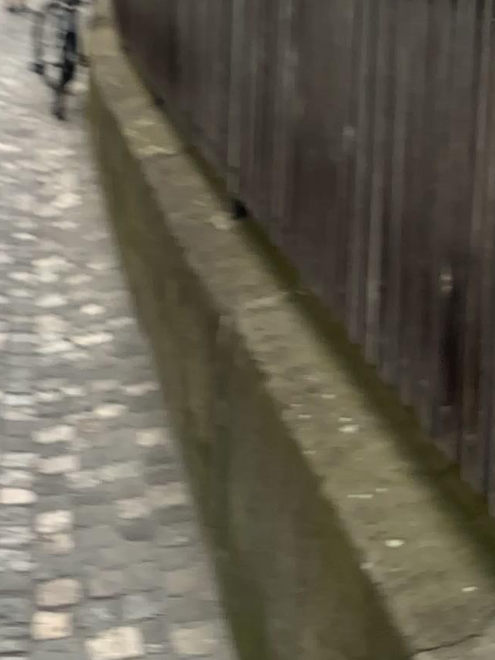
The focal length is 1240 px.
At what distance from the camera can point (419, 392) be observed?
4.83 ft

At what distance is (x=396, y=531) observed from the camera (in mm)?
1485

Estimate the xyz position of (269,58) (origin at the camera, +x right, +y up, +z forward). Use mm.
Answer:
(42, 506, 2301)

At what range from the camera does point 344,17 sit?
1.75 meters

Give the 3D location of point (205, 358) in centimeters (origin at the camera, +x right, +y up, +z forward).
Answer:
(-8, -6, 249)

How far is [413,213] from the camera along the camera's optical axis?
1477 millimetres

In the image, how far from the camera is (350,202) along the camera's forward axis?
1.75 meters

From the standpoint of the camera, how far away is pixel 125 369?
3729mm

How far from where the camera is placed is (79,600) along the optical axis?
2554mm

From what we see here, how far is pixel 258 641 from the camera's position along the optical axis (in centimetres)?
203

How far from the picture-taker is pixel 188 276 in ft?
9.25
